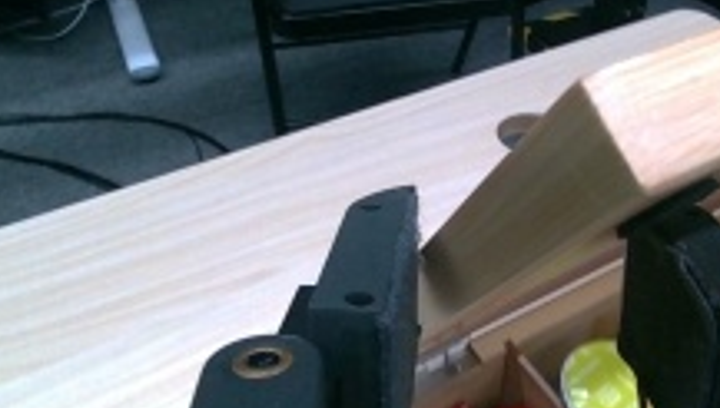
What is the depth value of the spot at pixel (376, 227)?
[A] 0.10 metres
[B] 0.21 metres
A
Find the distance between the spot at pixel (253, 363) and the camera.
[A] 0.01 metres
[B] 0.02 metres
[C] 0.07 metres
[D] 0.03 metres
C
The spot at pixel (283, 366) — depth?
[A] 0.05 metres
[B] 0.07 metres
B
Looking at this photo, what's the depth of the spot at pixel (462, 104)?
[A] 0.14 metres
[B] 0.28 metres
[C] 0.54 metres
C
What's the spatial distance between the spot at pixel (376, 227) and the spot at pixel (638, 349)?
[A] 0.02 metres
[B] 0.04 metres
B
